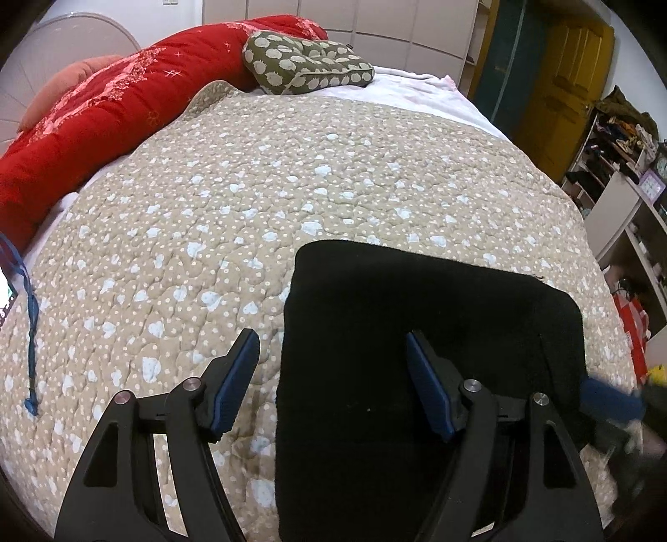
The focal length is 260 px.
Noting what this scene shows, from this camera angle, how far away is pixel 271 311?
0.158 metres

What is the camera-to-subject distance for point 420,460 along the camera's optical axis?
87 mm

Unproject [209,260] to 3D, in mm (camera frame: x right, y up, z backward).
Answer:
(-89, 9, -176)

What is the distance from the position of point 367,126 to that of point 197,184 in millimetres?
273

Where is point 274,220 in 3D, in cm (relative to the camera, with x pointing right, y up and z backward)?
(-4.7, 4.5, -21.0)

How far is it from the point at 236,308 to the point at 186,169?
21.6 cm

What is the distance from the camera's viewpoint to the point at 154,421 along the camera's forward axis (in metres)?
0.058

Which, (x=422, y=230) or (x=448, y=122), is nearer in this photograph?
(x=422, y=230)

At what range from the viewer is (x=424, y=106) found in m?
0.561

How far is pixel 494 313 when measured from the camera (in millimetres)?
143

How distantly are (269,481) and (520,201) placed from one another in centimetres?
41.9

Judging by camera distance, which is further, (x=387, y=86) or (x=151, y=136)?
(x=387, y=86)

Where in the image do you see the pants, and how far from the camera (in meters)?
(375, 319), 0.131 meters

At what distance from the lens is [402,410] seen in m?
0.102

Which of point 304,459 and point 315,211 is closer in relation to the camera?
point 304,459

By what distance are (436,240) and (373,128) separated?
0.246 meters

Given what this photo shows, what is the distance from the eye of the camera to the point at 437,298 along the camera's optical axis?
0.465 feet

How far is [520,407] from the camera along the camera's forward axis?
6.1 centimetres
